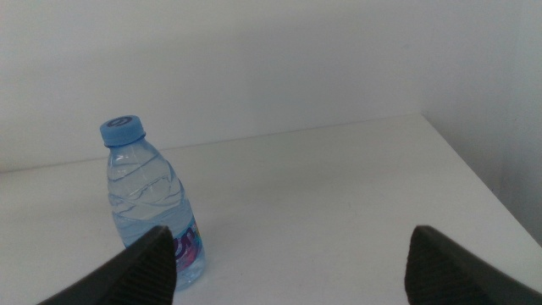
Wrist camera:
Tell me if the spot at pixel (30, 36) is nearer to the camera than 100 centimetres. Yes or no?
yes
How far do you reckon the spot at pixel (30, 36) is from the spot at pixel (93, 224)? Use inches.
12.1 inches
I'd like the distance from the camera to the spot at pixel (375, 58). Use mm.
581 millimetres
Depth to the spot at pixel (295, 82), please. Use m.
0.599 metres
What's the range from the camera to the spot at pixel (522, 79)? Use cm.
56.8 centimetres
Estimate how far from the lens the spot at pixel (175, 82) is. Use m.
0.600 metres
